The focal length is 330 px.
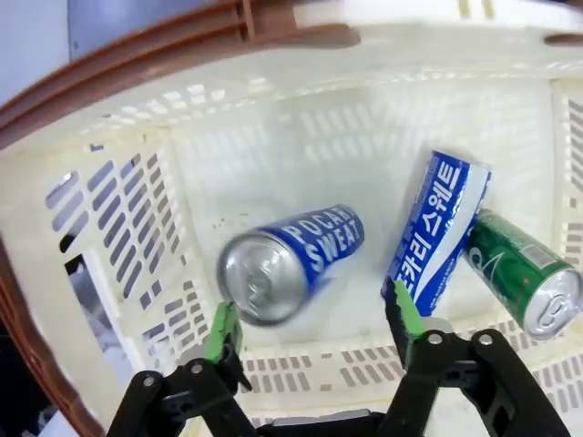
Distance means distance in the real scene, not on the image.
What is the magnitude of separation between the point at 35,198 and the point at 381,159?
0.24 meters

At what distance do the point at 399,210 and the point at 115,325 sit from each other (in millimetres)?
236

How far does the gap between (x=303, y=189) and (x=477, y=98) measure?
0.17 metres

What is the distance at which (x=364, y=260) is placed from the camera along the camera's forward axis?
0.29 metres

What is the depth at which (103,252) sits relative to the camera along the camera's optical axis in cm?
17.7

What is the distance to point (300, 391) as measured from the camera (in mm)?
262

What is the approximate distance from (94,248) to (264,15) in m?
0.16

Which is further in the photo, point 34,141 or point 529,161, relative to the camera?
point 529,161

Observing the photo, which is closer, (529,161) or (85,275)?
(85,275)

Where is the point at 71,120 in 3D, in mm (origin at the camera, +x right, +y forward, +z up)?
(-77, 93, 36)

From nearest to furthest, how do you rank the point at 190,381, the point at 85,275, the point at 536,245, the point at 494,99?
the point at 190,381
the point at 85,275
the point at 536,245
the point at 494,99

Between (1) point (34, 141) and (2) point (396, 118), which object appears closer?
(1) point (34, 141)

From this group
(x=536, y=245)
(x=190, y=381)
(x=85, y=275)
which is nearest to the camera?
(x=190, y=381)

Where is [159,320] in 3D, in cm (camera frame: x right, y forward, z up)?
(-9.9, 22.5, -7.1)

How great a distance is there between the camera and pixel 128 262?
0.659ft

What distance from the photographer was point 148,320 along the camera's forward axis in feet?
0.69

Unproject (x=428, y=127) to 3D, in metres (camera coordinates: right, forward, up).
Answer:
(0.112, 0.250, 0.080)

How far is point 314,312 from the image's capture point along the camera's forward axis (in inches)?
12.33

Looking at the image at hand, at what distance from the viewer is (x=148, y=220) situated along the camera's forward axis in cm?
23.2

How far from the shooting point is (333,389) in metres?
0.26

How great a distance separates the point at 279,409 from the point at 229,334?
16.5 cm

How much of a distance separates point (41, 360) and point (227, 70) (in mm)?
145

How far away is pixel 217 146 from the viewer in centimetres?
27.2
